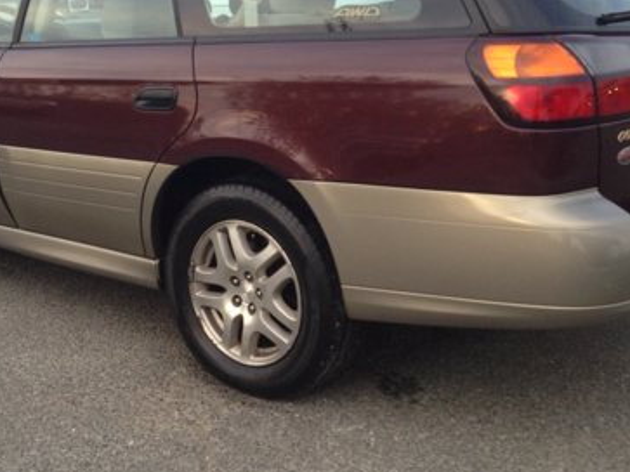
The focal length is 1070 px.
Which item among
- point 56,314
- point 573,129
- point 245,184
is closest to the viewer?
point 573,129

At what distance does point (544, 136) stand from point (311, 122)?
2.41 feet

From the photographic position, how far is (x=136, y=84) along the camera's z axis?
379 cm

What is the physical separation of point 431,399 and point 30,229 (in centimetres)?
183

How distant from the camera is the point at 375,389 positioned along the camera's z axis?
12.3ft

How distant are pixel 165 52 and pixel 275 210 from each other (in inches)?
29.2

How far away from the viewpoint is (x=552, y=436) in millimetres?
3411

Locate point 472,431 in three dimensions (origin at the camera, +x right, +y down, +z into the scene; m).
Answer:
(0.50, 0.62, 3.46)

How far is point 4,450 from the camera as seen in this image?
3315mm

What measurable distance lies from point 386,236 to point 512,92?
58 centimetres

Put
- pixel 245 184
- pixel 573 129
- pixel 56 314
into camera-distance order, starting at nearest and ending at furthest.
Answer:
pixel 573 129, pixel 245 184, pixel 56 314

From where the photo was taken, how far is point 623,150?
10.2 ft

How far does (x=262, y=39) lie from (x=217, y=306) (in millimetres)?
942

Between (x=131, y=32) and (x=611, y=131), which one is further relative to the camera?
(x=131, y=32)

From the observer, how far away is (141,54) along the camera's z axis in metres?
3.81

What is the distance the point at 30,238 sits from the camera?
4.40 m

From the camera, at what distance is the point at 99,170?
156 inches

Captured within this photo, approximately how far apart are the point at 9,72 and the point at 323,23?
1.51 metres

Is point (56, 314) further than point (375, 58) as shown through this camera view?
Yes

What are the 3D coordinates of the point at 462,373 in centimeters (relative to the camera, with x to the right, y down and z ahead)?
(53, 49, 389)

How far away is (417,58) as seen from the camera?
10.3 feet

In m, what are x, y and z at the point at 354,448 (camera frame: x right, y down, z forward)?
(0.12, 0.66, 3.34)

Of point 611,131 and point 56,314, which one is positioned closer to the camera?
point 611,131
